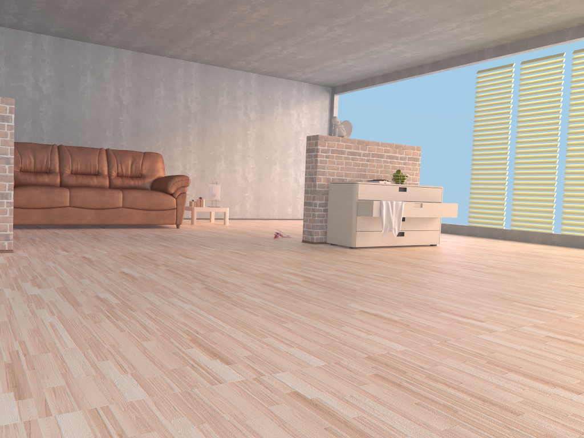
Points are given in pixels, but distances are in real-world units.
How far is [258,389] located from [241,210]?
736 centimetres

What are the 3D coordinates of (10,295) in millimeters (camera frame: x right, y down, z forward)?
(-1218, 330, 2189)

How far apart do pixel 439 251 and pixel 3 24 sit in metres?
5.97

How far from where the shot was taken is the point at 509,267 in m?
3.77

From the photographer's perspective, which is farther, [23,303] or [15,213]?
[15,213]

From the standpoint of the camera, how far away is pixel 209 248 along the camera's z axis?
418cm

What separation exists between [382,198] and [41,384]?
3.84 meters

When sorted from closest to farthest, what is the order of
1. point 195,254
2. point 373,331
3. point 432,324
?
point 373,331, point 432,324, point 195,254

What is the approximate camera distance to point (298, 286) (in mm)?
2656

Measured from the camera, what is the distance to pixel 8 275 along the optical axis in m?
2.66

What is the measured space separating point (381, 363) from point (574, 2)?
16.4 feet

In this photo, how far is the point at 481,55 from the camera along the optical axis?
6.69 metres

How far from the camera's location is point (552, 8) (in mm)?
5150

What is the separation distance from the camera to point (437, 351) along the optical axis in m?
1.63

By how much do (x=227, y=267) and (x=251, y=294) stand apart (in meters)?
0.86

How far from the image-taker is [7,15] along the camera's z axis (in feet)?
19.8

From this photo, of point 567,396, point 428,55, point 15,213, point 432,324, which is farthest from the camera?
point 428,55

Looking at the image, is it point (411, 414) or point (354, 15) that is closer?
point (411, 414)

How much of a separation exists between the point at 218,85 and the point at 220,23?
220cm

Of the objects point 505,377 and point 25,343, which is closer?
point 505,377

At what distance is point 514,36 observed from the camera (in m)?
6.09

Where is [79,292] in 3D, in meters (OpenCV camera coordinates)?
(-0.96, 0.33, 2.29)

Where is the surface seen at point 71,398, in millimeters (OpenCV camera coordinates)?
(-506, 412, 1157)
